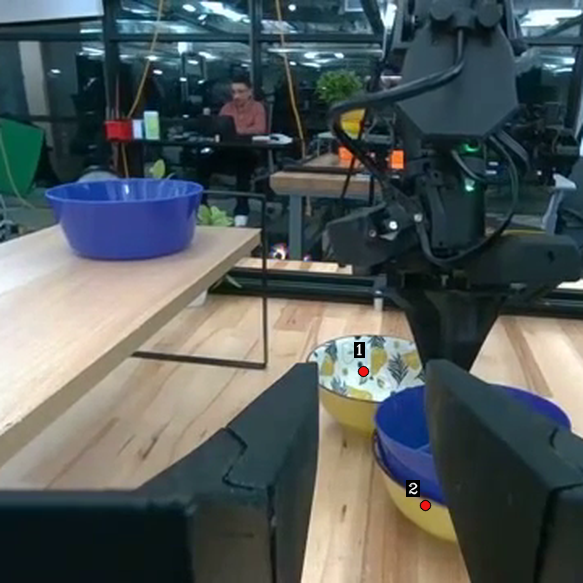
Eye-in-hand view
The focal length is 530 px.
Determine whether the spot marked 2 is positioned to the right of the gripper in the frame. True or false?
True
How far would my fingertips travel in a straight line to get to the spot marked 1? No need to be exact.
15 in
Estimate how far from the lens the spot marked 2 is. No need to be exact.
12 in
